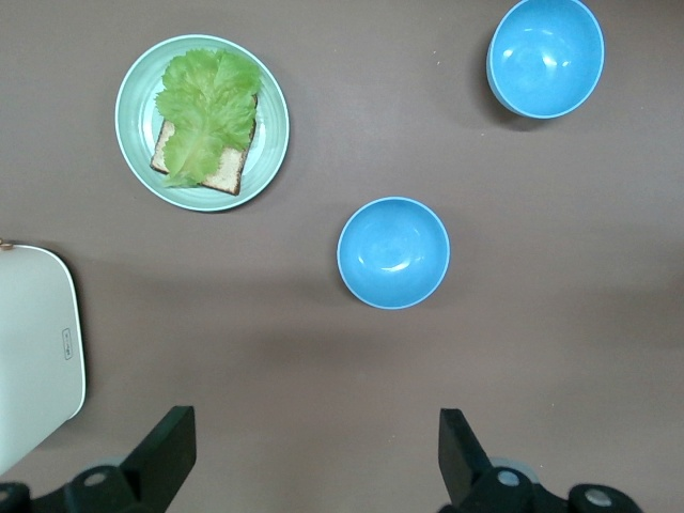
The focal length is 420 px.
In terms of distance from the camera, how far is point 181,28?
19.24 inches

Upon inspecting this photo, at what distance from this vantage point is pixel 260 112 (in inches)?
19.76

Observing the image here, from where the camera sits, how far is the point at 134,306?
1.756 ft

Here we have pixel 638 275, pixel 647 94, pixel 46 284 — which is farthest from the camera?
pixel 638 275

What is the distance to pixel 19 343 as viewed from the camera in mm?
409

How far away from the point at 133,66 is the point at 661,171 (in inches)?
26.64

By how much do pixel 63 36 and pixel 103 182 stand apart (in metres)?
0.170

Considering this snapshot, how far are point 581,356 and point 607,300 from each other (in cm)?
8.6

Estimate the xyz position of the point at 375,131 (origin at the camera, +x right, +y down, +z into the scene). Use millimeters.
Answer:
(38, -162, 520)

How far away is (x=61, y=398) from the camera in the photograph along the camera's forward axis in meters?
0.486

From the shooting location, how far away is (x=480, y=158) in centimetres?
53.3

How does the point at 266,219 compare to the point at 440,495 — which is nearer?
the point at 266,219

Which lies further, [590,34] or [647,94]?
[647,94]

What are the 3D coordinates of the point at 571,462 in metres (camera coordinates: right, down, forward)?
(0.336, 0.299, 0.610)

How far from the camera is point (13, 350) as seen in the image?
39.9 centimetres

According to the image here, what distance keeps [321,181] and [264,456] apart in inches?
15.34

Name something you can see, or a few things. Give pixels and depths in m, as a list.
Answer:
- duller blue bowl (393, 251): 0.532 m
- brighter blue bowl (545, 56): 0.509 m

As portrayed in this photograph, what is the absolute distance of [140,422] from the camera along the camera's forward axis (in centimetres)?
56.1
